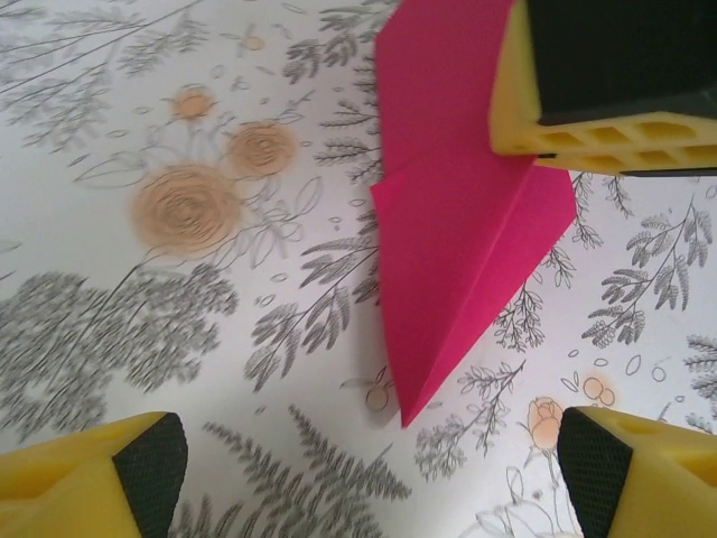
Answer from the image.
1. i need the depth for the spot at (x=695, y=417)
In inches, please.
I'd estimate 6.9 in.
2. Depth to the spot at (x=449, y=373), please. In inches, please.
6.4 in from the camera.
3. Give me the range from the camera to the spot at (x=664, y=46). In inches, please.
3.0 in.
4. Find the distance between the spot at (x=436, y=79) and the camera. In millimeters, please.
The camera is 164 mm from the spot at (x=436, y=79).
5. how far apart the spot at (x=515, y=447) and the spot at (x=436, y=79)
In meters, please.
Close to 0.139 m.
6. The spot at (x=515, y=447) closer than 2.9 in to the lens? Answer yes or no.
no
